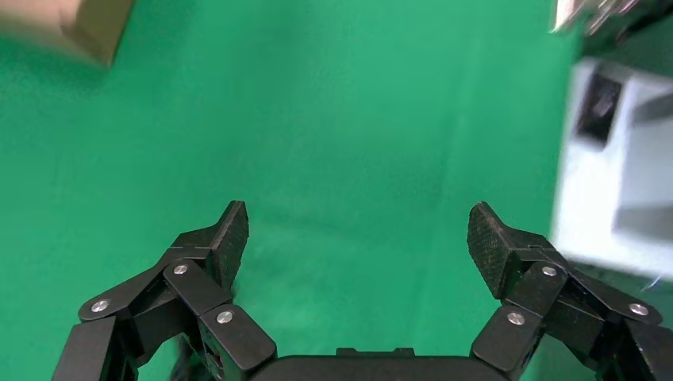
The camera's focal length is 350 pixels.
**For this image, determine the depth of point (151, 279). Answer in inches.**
4.0 inches.

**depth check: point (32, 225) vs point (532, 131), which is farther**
Point (532, 131).

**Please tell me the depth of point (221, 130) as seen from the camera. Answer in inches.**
10.2 inches.

